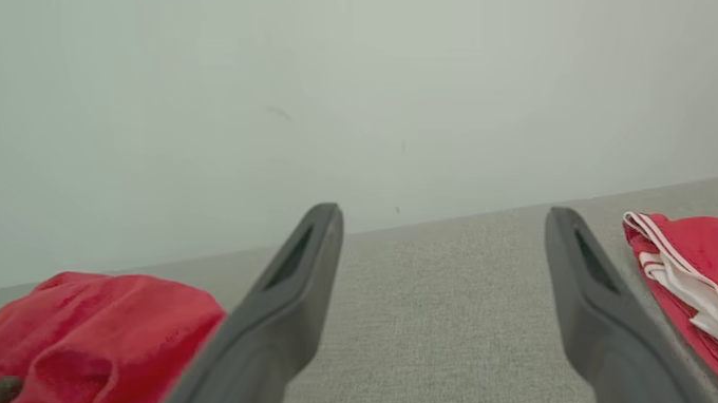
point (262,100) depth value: 73 centimeters.
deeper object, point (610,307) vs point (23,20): Point (23,20).
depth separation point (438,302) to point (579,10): 25 centimeters.
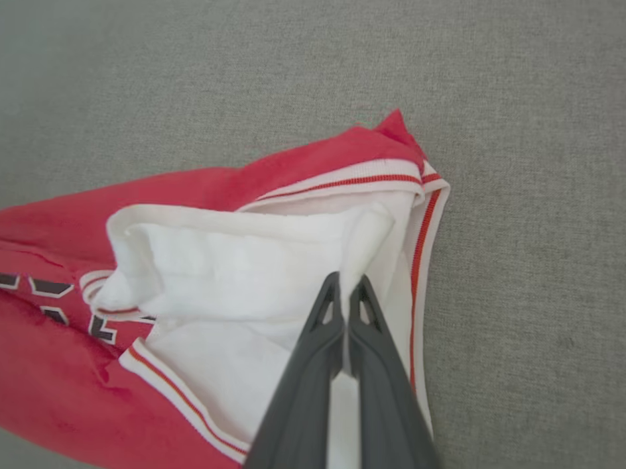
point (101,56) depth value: 27 centimeters.
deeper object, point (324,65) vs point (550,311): Point (324,65).
